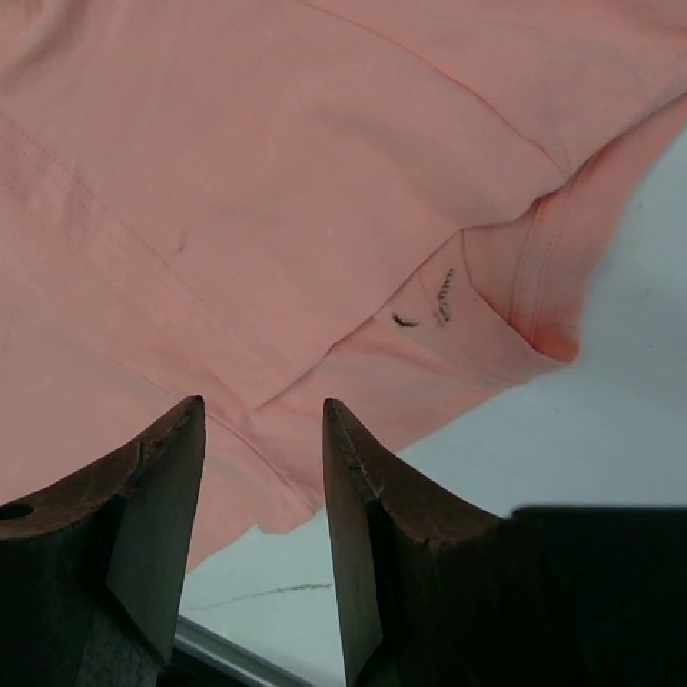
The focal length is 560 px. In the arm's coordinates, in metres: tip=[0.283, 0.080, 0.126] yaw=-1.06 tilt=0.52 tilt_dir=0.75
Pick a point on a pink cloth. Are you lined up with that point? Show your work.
Pink cloth: at (135, 206)
Where the gripper would land: (307, 291)
Offset right in the image: about -0.077 m
Offset up in the image: about 0.036 m
Image right, in the arm's axes = (cos(yaw), sin(yaw)) = (cos(-1.06), sin(-1.06)) = (0.489, -0.872)
Image up, in the arm's axes = (-sin(yaw), cos(yaw)) = (0.872, 0.489)
Move = offset right * image right + offset up * image up = -0.077 * (0.489, -0.872) + 0.036 * (0.872, 0.489) = (-0.006, 0.085) m
New position = tip + move = (0.283, 0.080) + (-0.006, 0.085) = (0.277, 0.165) m
Length of the move = sqrt((-0.006)^2 + 0.085^2) = 0.085 m
Lined up (within 0.02 m)? 0.085 >= 0.02, so no
